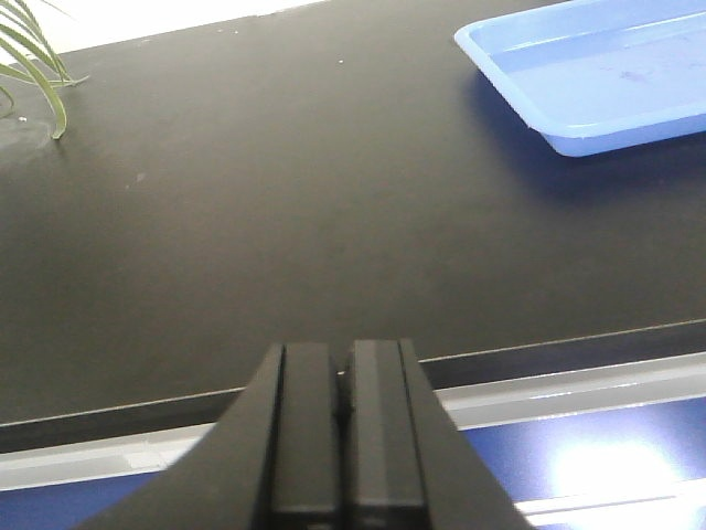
From where the picture was taken, the spot at (322, 52) is about 64.1 cm away.
Of the two, the spot at (113, 321) and the spot at (323, 205), the farther is the spot at (323, 205).
The depth at the spot at (232, 97) is 58.1 cm.
The depth of the spot at (407, 377) is 9.7 cm.
The depth at the spot at (440, 163) is 39.8 cm.
The spot at (323, 205) and the spot at (407, 377) sit about 29.2 cm from each other.
